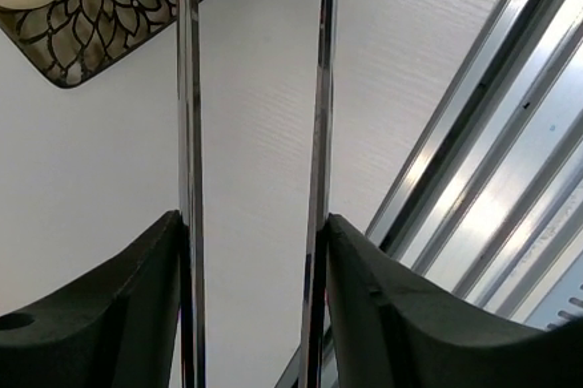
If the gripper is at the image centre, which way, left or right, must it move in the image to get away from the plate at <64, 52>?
right

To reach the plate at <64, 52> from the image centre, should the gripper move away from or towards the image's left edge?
towards

